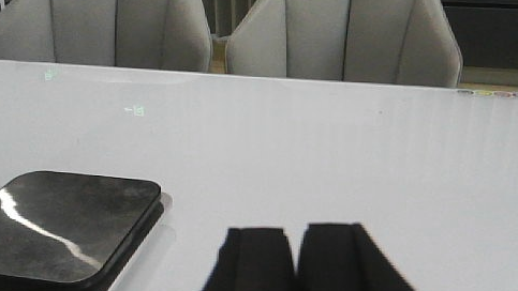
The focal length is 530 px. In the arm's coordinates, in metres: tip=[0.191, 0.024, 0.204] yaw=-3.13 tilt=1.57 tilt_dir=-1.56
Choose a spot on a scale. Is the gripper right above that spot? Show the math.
Scale: at (45, 226)
Where the gripper would land: (296, 265)
Error right in the image ≈ -0.190 m
Error up in the image ≈ 0.254 m
Image right, in the arm's axes = (cos(yaw), sin(yaw)) = (cos(-3.13), sin(-3.13)) = (-1.000, -0.012)
Image up, in the arm's axes = (-sin(yaw), cos(yaw)) = (0.012, -1.000)
Move = error right · image right + error up · image up = -0.190 · (-1.000, -0.012) + 0.254 · (0.012, -1.000) = (0.193, -0.252) m
New position = tip + move = (0.191, 0.024) + (0.193, -0.252) = (0.384, -0.228) m
Length of the move = √(0.193² + (-0.252)²) = 0.317 m
Lined up (within 0.02 m)? 0.317 ≥ 0.02, so no
